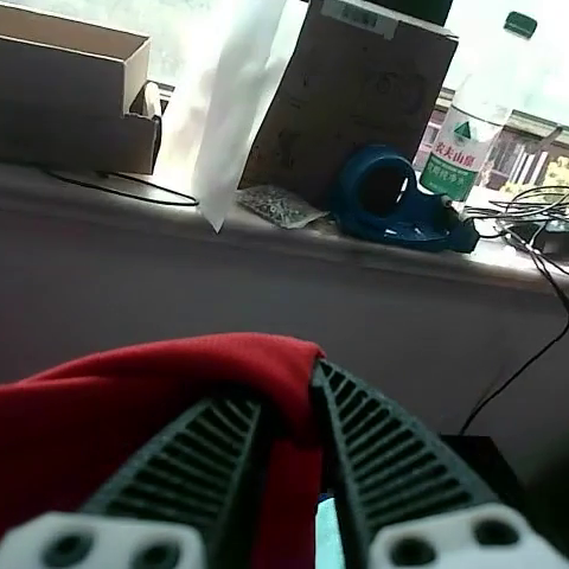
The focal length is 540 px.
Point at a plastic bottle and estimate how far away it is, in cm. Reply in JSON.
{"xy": [484, 103], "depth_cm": 54.9}
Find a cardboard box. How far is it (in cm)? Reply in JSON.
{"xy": [365, 74], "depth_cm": 49.6}
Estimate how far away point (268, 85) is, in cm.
43.2
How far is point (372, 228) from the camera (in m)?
0.516
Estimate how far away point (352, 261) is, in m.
0.533
